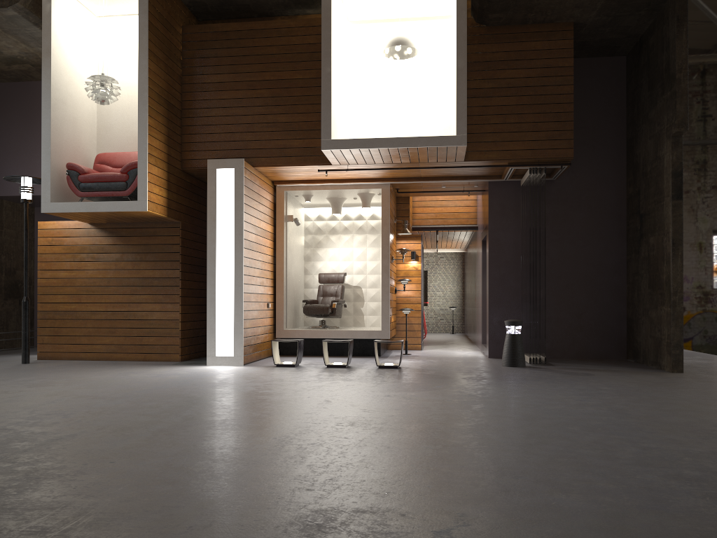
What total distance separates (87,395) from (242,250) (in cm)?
358

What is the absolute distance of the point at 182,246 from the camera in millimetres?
9902

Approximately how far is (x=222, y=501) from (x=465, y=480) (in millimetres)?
1240

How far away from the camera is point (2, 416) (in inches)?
199

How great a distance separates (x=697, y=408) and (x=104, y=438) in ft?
16.1

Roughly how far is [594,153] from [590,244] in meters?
1.54

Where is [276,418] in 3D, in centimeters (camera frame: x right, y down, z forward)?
(-65, 95, 498)

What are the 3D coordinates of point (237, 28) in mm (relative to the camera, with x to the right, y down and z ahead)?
(-1900, -4272, 9758)

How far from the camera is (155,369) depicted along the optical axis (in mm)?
8698

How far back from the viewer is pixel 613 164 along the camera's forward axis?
34.1 feet

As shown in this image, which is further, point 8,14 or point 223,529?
point 8,14

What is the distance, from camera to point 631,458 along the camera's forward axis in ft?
12.1

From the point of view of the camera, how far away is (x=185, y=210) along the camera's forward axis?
395 inches

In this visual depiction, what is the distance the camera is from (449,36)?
10.1 m

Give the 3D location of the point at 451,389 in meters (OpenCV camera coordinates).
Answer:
(1.01, 0.97, 6.72)

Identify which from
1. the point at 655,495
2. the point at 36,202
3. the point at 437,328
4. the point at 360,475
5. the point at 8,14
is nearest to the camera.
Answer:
the point at 655,495

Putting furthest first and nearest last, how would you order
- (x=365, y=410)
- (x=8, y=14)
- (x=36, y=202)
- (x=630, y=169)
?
(x=36, y=202) → (x=630, y=169) → (x=8, y=14) → (x=365, y=410)

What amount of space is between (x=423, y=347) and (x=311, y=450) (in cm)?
959

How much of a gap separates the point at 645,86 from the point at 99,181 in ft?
27.1

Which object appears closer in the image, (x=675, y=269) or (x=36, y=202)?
(x=675, y=269)

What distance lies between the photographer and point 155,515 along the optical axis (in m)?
2.69

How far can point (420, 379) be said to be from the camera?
7600 millimetres

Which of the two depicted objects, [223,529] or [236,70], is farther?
[236,70]
